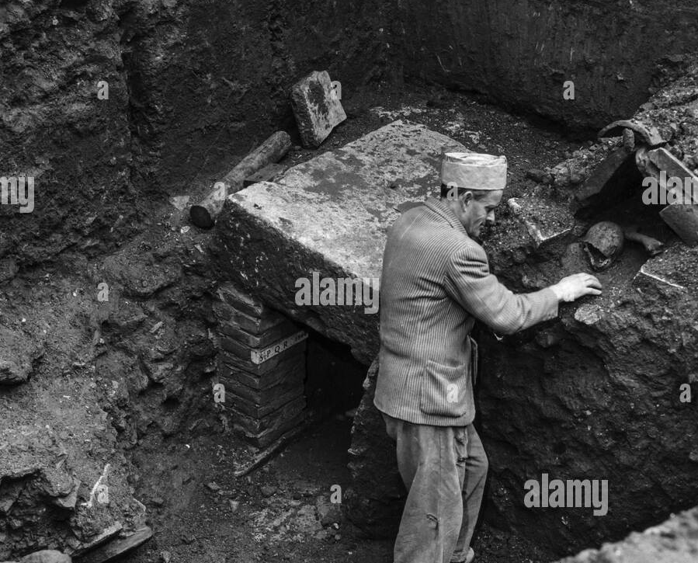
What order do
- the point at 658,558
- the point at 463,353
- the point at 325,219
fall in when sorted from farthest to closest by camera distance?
the point at 325,219 > the point at 463,353 > the point at 658,558

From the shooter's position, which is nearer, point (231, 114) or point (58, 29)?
point (58, 29)

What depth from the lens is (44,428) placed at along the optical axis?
4503 millimetres

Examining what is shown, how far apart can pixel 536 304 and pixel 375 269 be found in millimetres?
1009

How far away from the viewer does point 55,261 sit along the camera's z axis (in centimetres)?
498

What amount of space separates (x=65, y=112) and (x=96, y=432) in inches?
57.4

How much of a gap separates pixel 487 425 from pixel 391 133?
1.81 metres

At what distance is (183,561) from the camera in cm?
479

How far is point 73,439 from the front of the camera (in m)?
4.57

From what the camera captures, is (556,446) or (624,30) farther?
(624,30)

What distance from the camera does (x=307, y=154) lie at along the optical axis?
5.60 metres

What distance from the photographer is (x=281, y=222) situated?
486 centimetres

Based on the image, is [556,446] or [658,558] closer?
[658,558]

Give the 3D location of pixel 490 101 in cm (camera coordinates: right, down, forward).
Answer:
(78, -100, 582)

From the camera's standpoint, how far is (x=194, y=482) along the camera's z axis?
5196 mm

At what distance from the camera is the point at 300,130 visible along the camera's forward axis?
5631mm

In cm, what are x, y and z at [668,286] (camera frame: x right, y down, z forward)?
(120, 2, 393)

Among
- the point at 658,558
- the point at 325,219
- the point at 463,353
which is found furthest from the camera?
the point at 325,219

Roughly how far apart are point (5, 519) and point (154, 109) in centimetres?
206

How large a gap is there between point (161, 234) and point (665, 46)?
2.62m

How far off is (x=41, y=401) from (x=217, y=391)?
3.46ft

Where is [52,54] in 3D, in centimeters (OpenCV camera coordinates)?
(-131, -100, 463)

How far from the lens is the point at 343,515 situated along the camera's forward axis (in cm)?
496
